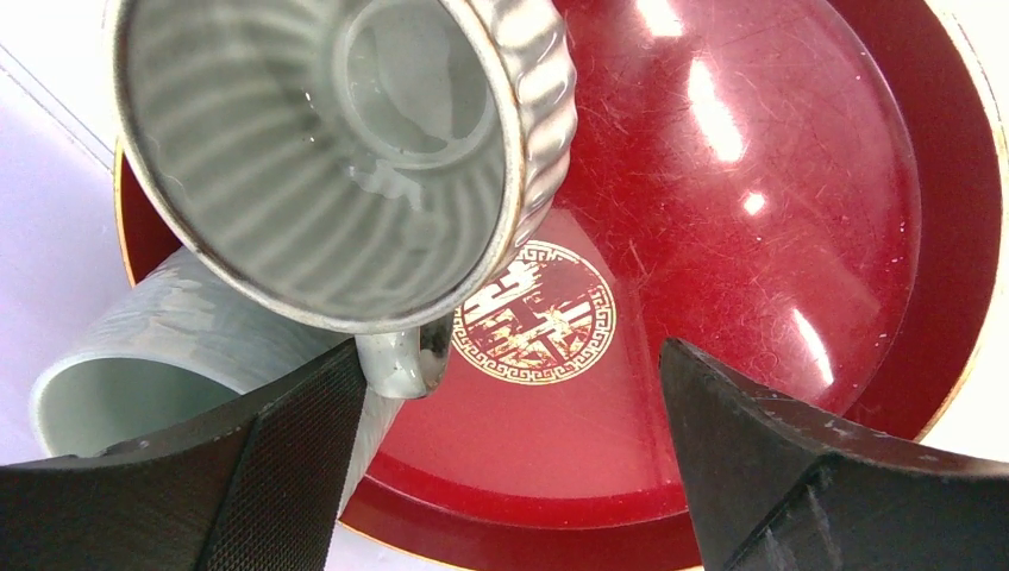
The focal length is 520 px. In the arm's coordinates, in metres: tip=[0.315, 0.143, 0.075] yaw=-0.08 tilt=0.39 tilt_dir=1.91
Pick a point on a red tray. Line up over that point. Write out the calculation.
Red tray: at (772, 226)
Going straight down, the gripper lands at: (537, 267)
Error right in the image ~ 0.080 m
Error up in the image ~ 0.023 m
Image right, in the arm's axes = (cos(yaw), sin(yaw)) = (cos(-0.08), sin(-0.08)) = (0.997, -0.080)
Image up, in the arm's axes = (-sin(yaw), cos(yaw)) = (0.080, 0.997)
Move = error right * image right + error up * image up = 0.080 * (0.997, -0.080) + 0.023 * (0.080, 0.997) = (0.082, 0.017) m
Goal = tip + move = (0.315, 0.143) + (0.082, 0.017) = (0.397, 0.160) m
Distance to move = sqrt(0.082**2 + 0.017**2) = 0.084 m
Lined up already (within 0.02 m)? 0.084 >= 0.02, so no
